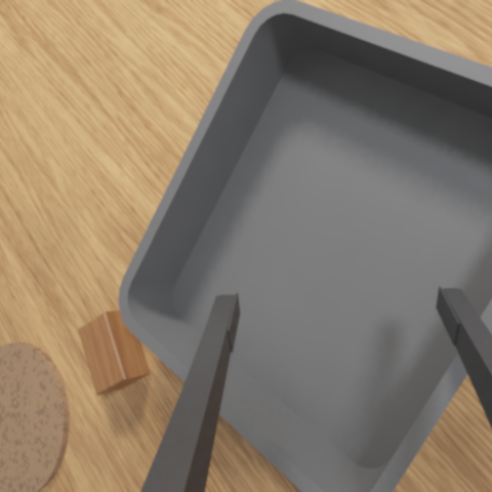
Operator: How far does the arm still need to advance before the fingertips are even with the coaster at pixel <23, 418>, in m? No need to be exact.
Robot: 0.08 m.
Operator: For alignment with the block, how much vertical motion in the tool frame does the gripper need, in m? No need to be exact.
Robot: Down: 0.08 m.
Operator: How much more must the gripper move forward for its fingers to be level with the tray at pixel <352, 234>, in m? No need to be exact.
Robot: 0.06 m.
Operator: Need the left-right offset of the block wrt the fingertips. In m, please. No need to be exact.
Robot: Left: 0.11 m.
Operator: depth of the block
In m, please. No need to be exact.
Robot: 0.23 m.
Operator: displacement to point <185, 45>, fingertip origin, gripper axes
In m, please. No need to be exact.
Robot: Left: 0.08 m / up: 0.07 m / forward: 0.16 m.
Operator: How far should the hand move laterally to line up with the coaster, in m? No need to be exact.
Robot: Left: 0.19 m.
